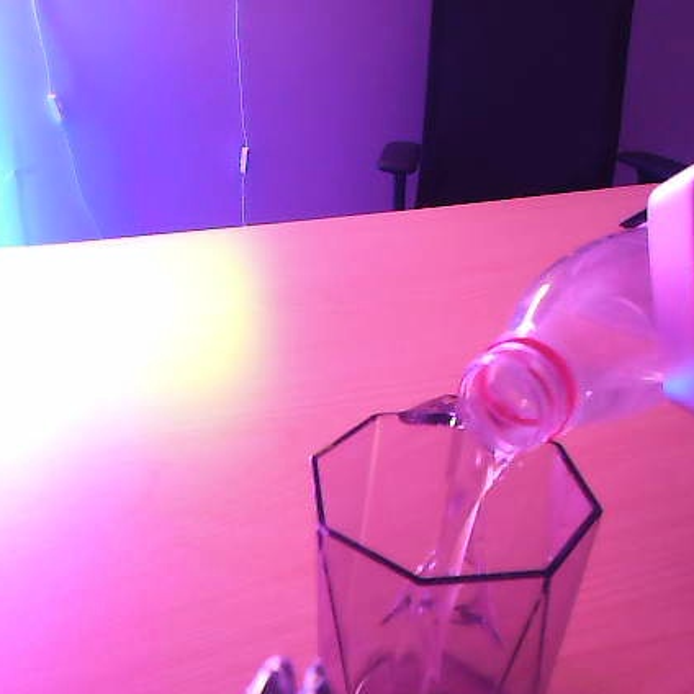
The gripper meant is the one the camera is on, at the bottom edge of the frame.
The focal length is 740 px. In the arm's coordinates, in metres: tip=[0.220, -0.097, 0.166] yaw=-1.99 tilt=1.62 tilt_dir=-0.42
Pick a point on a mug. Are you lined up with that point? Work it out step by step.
Mug: at (455, 640)
Going straight down, the gripper lands: below the image
Offset right in the image: about 0.031 m
Offset up in the image: about 0.074 m
Image right, in the arm's axes = (cos(yaw), sin(yaw)) = (cos(-1.99), sin(-1.99)) = (-0.407, -0.913)
Image up, in the arm's axes = (-sin(yaw), cos(yaw)) = (0.913, -0.407)
Move = offset right * image right + offset up * image up = 0.031 * (-0.407, -0.913) + 0.074 * (0.913, -0.407) = (0.055, -0.058) m
Target = tip + move = (0.220, -0.097) + (0.055, -0.058) = (0.275, -0.155) m
Length of the move = sqrt(0.055^2 + (-0.058)^2) = 0.080 m
Lined up (within 0.02 m)? 0.080 >= 0.02, so no
